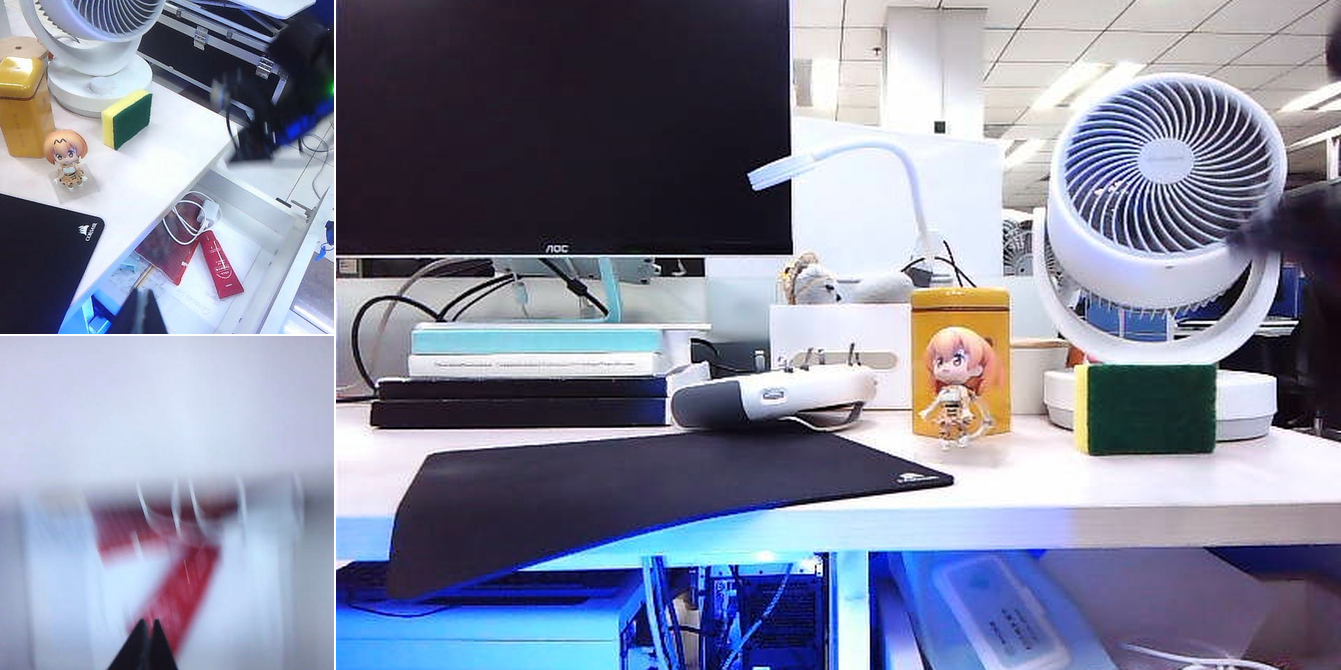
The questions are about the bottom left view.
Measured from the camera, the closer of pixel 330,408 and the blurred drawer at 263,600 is pixel 330,408.
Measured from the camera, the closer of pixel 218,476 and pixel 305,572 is pixel 218,476.
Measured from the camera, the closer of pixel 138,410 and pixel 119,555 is pixel 138,410.
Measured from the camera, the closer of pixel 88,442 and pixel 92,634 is pixel 88,442.
